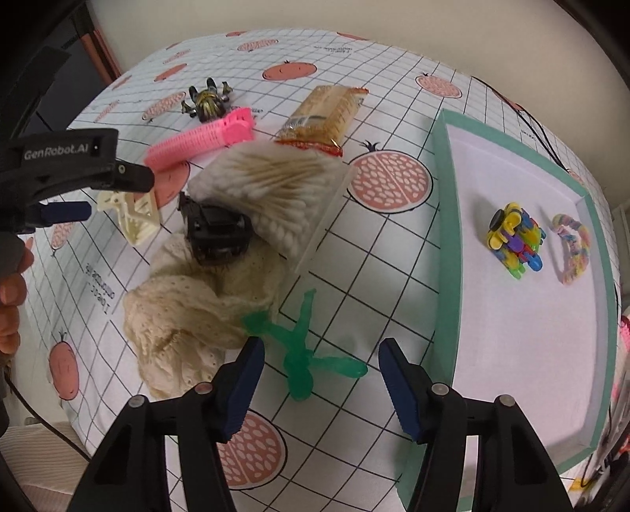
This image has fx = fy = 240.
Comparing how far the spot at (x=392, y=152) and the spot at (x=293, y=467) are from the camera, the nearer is the spot at (x=293, y=467).
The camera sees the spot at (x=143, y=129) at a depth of 205 mm.
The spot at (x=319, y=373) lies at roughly 126 mm from the camera.
